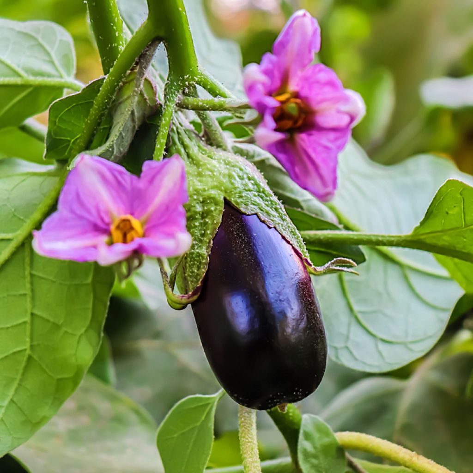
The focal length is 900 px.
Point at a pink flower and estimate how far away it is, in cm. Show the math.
Location: (301, 106)
Opposite edges: (288, 21), (323, 200)
Span in pixels = √((323 - 288)² + (200 - 21)²) = 182 px
True span ≈ 4.9 cm
Depth = focal length · true span / span in pixels = 900 · 4.9 / 182 = 24.2 cm
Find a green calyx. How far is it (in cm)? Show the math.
Location: (212, 198)
Opposite edges: (189, 127), (199, 284)
Span in pixels = √((199 - 189)² + (284 - 127)²) = 157 px
True span ≈ 4.3 cm
Depth = focal length · true span / span in pixels = 900 · 4.3 / 157 = 24.6 cm
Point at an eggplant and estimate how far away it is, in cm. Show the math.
Location: (259, 315)
Opposite edges: (234, 208), (278, 405)
Span in pixels = √((278 - 234)² + (405 - 208)²) = 202 px
True span ≈ 5.3 cm
Depth = focal length · true span / span in pixels = 900 · 5.3 / 202 = 23.6 cm
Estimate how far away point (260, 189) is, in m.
0.251
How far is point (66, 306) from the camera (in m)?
0.293
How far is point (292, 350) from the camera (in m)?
0.234
